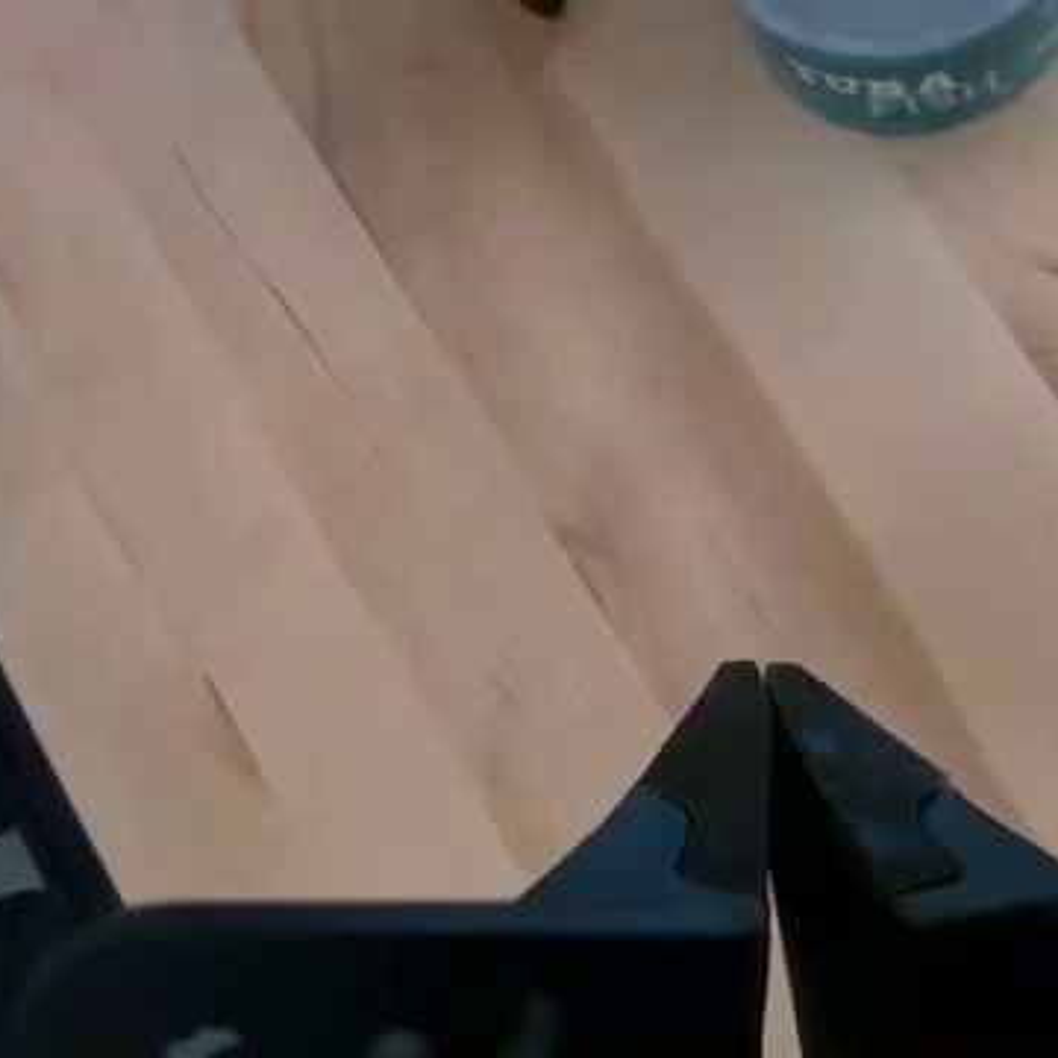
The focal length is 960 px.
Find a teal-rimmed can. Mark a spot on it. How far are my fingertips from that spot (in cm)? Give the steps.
Where the fingertips would meet: at (767, 699), depth ~ 10.9 cm
Teal-rimmed can: at (897, 69), depth ~ 14.0 cm
Ahead = object depth - fingertip depth = 14.0 - 10.9 = 3.1 cm
Right of the fingertips ~ 2.2 cm
Down from the fingertips ~ -8.7 cm
Distance = sqrt(ahead**2 + right**2 + down**2) = sqrt(3.1**2 + 2.2**2 + (-8.7)**2) = 9.5 cm
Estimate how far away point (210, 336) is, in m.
0.22
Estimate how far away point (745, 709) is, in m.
0.09
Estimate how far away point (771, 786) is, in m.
0.08
